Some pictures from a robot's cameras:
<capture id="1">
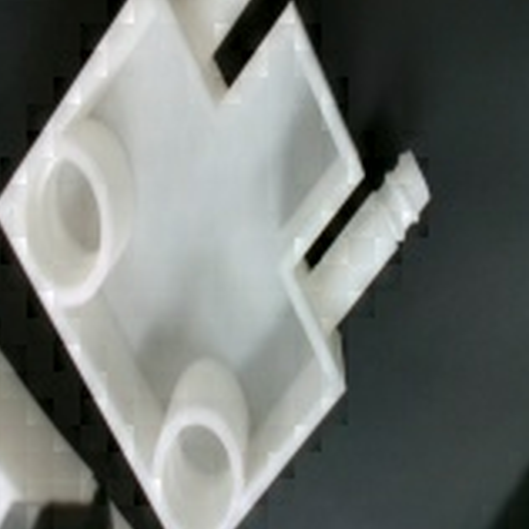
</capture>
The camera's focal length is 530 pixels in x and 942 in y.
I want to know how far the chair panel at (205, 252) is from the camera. 204mm
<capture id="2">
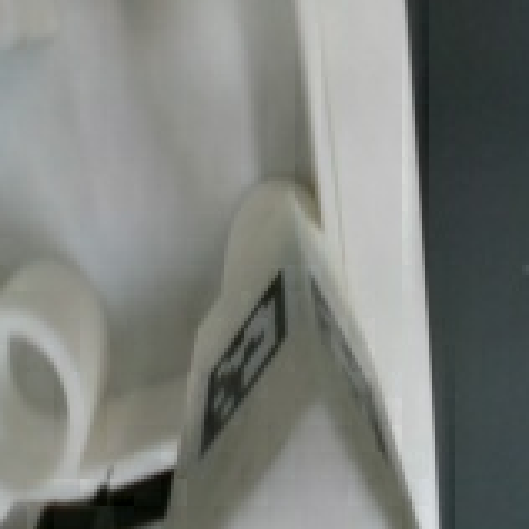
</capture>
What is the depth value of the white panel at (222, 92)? 153mm
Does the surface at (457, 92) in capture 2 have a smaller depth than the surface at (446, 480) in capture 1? Yep
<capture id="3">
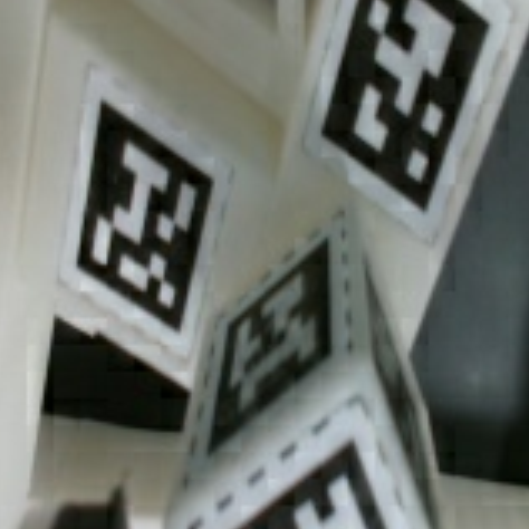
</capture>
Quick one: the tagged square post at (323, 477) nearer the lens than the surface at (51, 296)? Yep
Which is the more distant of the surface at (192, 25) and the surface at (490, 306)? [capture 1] The surface at (490, 306)
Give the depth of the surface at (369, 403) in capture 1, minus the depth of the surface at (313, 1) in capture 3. 124mm
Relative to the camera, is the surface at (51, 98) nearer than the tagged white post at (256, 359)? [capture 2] Nope
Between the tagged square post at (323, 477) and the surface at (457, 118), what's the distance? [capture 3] 42mm
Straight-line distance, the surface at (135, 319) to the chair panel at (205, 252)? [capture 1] 32mm
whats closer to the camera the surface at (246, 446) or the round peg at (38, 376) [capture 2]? The surface at (246, 446)
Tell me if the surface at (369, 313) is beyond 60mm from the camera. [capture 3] Yep
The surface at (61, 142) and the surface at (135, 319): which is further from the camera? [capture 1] The surface at (135, 319)
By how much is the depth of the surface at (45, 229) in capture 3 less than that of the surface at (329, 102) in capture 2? 28mm
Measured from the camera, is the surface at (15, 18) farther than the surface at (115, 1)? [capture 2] Nope
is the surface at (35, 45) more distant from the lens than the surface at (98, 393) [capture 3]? Nope
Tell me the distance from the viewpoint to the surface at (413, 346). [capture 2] 139mm
